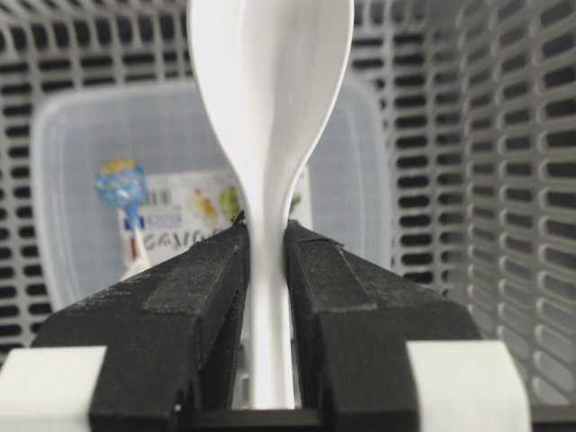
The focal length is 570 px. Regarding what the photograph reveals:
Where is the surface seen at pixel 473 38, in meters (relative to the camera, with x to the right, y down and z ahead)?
(0.129, -0.114, 0.374)

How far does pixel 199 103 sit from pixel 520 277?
8.94 inches

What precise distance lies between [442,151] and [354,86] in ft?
0.39

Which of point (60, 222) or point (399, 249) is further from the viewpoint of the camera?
point (399, 249)

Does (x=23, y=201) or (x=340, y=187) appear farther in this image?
(x=23, y=201)

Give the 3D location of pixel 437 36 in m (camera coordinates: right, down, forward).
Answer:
(0.115, -0.127, 0.411)

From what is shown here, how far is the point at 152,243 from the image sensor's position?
0.34 metres

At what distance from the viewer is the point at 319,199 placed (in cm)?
34.4

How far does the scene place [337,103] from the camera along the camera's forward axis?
337mm

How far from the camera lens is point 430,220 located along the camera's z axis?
42.8 cm

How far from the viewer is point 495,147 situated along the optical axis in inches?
14.45

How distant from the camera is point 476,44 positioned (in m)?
0.37

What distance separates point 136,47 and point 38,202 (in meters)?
0.14

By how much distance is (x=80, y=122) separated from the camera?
333mm

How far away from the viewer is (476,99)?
0.39m

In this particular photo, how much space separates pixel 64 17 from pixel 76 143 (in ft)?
0.35

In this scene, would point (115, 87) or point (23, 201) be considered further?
point (23, 201)
